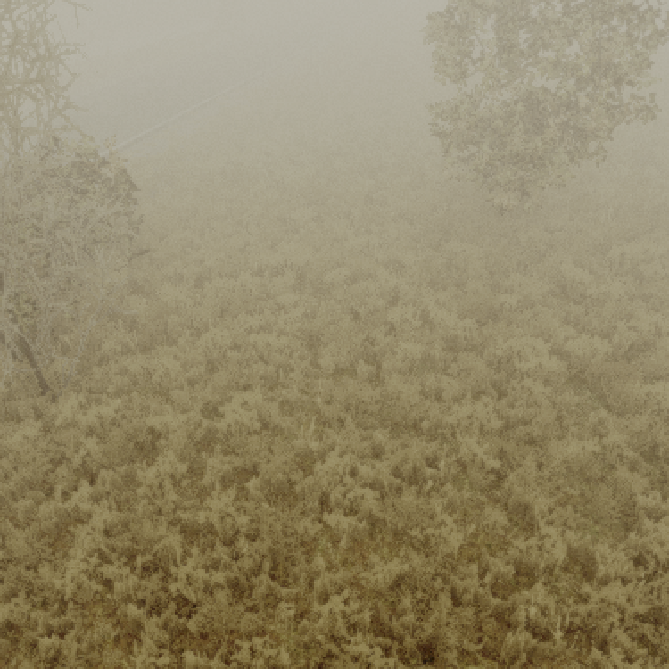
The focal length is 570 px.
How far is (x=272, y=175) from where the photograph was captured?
635 inches

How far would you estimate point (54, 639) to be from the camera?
528cm

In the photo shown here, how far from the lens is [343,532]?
6.62 metres

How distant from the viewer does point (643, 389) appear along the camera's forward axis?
8233mm

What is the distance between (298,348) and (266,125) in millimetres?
13377

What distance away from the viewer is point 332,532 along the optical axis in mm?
6731

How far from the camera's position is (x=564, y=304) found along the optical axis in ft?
34.4

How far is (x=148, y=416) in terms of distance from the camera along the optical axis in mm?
8071

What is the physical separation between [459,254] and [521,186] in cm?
216

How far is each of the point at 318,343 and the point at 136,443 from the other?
11.8 ft

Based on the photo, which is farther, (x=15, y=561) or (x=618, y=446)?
(x=618, y=446)

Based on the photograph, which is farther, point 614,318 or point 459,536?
point 614,318

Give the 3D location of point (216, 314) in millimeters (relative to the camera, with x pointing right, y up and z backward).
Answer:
(-2126, 344, -9917)

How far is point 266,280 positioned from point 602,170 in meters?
9.60

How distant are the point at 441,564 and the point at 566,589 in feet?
4.16

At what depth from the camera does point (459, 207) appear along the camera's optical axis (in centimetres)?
1377

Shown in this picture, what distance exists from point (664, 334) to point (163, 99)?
22.5 metres

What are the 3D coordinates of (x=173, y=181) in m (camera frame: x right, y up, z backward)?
(-4.73, 4.45, -16.24)

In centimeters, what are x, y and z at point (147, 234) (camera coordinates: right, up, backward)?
(-434, 229, -1271)

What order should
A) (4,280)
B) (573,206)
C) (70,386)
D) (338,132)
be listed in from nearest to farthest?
(4,280) → (70,386) → (573,206) → (338,132)

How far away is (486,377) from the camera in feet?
28.9

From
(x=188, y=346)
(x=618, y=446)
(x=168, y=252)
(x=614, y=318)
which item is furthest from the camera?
(x=168, y=252)

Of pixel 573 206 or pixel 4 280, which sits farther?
pixel 573 206
